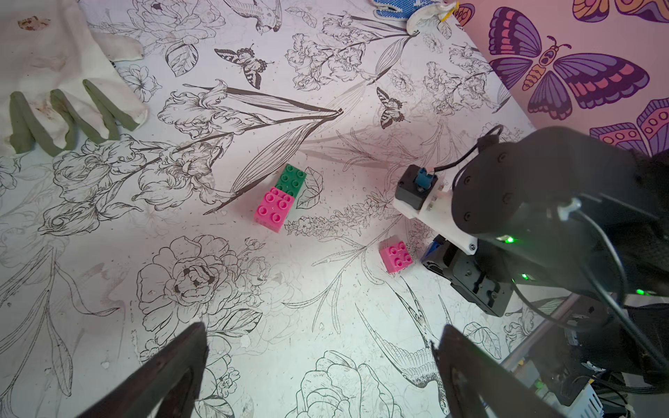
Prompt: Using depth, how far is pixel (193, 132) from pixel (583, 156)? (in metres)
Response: Straight line: 0.379 m.

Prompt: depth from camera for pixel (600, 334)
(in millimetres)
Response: Its depth is about 336 mm.

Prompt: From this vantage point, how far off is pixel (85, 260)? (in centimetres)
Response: Its depth is about 24.7 cm.

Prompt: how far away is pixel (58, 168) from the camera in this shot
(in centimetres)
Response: The depth is 26.9 cm.

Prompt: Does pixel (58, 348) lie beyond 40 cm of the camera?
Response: Nope.

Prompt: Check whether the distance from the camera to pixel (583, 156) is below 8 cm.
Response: Nope.

